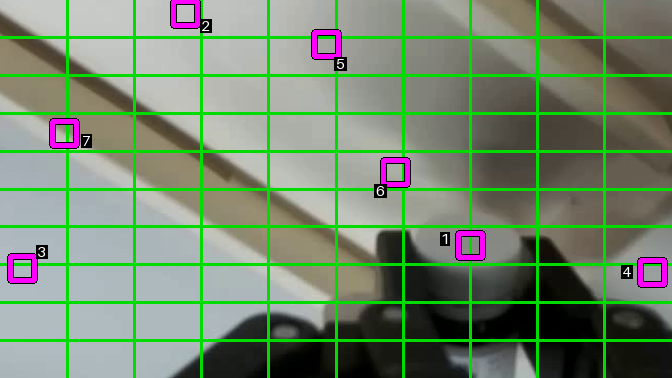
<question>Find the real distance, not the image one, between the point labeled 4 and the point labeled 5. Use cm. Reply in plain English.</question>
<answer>About 12.0 centimetres.</answer>
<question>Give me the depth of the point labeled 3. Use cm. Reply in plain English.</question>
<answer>25.2 centimetres or so.</answer>
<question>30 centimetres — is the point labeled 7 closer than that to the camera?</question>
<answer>Yep.</answer>
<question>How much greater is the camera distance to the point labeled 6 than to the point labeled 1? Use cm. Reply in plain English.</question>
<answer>The point labeled 6 is 5.6 centimetres farther back.</answer>
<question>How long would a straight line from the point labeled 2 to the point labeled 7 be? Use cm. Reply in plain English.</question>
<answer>My estimate is 4.5 centimetres.</answer>
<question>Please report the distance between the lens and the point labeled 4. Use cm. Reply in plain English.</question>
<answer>I'd say 22.8 centimetres.</answer>
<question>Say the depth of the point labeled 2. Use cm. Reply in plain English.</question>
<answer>Close to 20.0 centimetres.</answer>
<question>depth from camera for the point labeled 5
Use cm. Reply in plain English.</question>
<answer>The point labeled 5 sits about 20.0 centimetres away.</answer>
